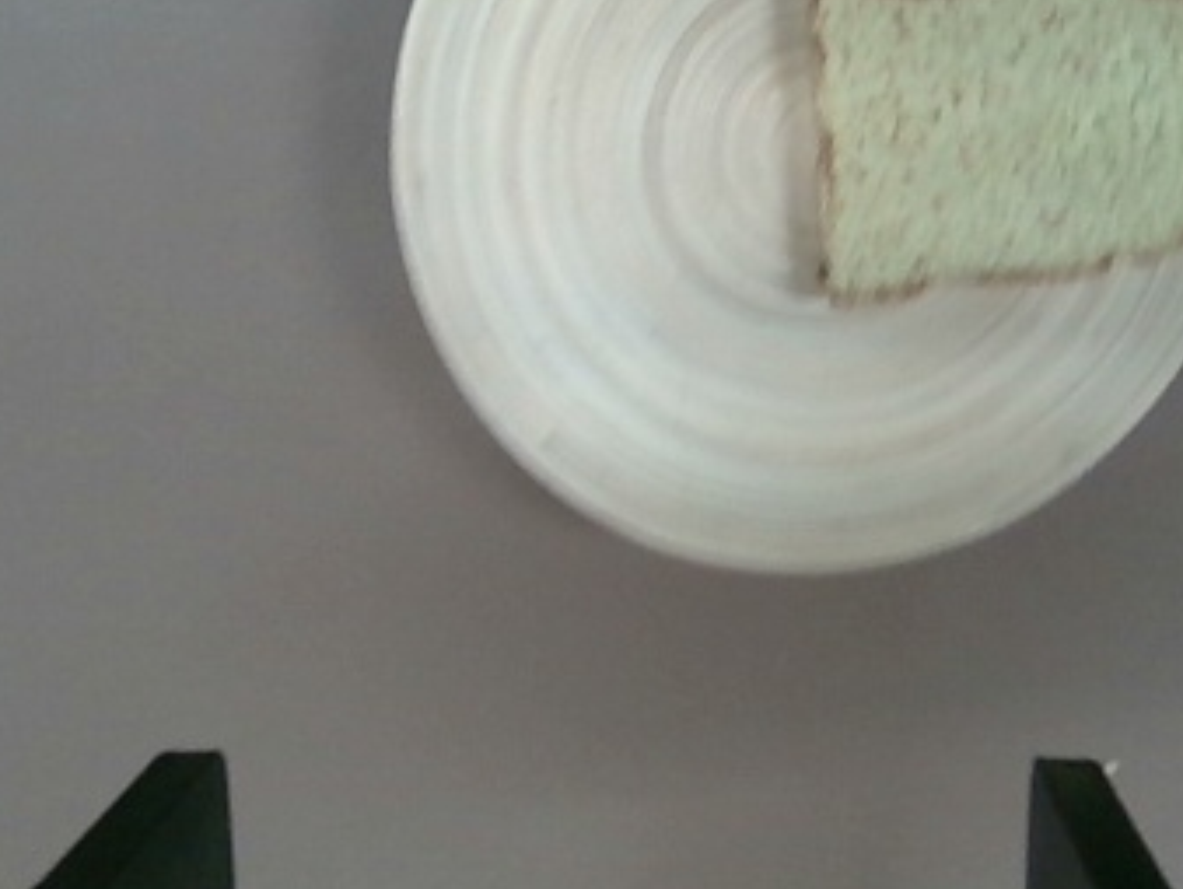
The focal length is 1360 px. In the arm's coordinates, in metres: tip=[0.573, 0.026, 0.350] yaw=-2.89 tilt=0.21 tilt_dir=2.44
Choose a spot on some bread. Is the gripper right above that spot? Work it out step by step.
Bread: pixel (1027, 120)
Going straight down, the gripper lands at: (572, 269)
Gap right in the picture ≈ 0.159 m
Gap up in the picture ≈ 0.049 m
Picture right, in the arm's axes = (cos(yaw), sin(yaw)) = (cos(-2.89), sin(-2.89)) = (-0.969, -0.249)
Picture up, in the arm's axes = (-sin(yaw), cos(yaw)) = (0.249, -0.969)
Move = gap right * picture right + gap up * picture up = 0.159 * (-0.969, -0.249) + 0.049 * (0.249, -0.969) = (-0.142, -0.087) m
Target = tip + move = (0.573, 0.026) + (-0.142, -0.087) = (0.431, -0.061) m
Length of the move = sqrt((-0.142)^2 + (-0.087)^2) = 0.167 m
Lined up (within 0.02 m)? 0.167 >= 0.02, so no
